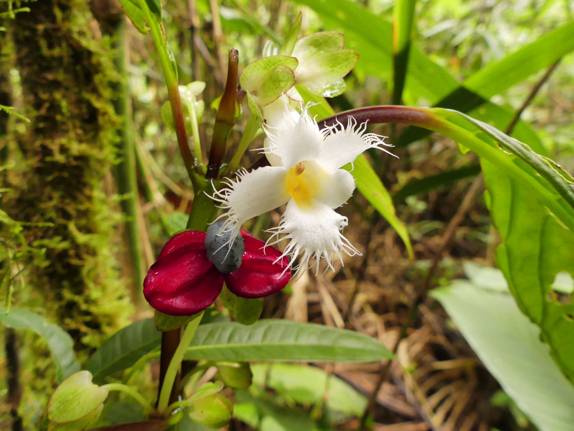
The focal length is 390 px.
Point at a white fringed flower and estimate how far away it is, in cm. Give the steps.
Location: (301, 184)
Endpoints: (284, 255), (325, 127)
Apparent size = sqrt((325 - 284)^2 + (255 - 127)^2) = 134 px
Actual size ≈ 2.8 cm
Depth = focal length * actual size / apparent size = 390 * 2.8 / 134 = 8.1 cm
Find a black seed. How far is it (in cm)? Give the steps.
Location: (224, 249)
Endpoints: (213, 223), (232, 271)
Apparent size = sqrt((232 - 213)^2 + (271 - 223)^2) = 52 px
Actual size ≈ 1.1 cm
Depth = focal length * actual size / apparent size = 390 * 1.1 / 52 = 8.3 cm
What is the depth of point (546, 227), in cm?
11.6
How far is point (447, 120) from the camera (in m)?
0.10
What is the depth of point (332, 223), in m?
0.08
